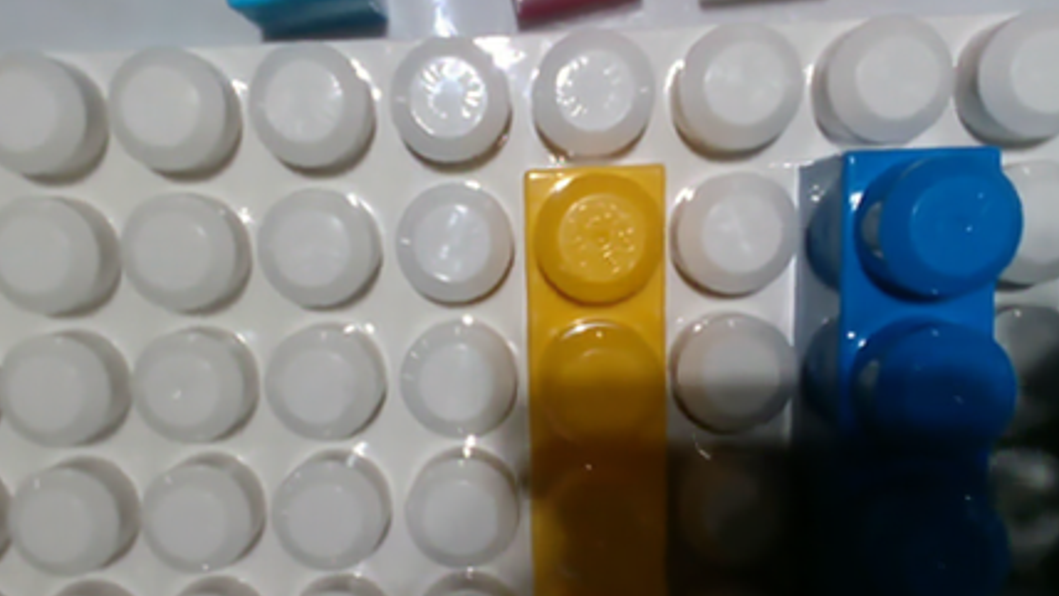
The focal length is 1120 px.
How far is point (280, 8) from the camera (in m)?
0.255
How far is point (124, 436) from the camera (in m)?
0.278
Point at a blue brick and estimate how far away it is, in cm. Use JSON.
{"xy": [914, 233], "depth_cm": 20.9}
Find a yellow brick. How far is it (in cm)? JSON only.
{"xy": [595, 208], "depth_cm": 23.4}
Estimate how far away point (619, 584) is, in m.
0.256
